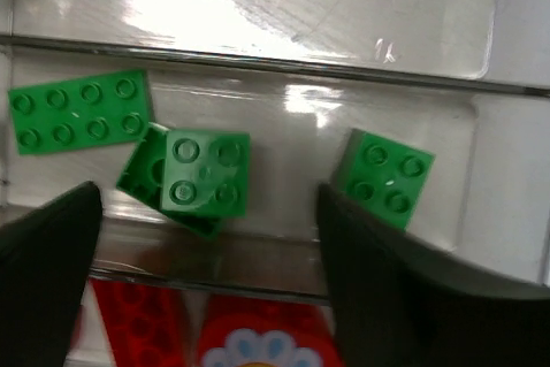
Width of the dark green lego seen at (207, 163) please.
Roughly 3.5 centimetres
Before the grasp: does the green brick seen at (67, 115) fit within a 5 centimetres grip aperture? Reply YES or NO.
YES
Length of the green brick seen at (67, 115) (longest side)?
Roughly 6.3 centimetres
